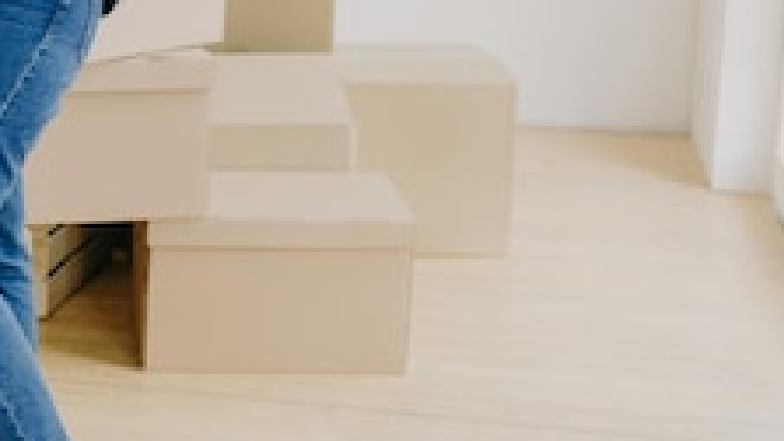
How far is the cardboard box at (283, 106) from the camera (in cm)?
407.8
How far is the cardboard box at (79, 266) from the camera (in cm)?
412.5
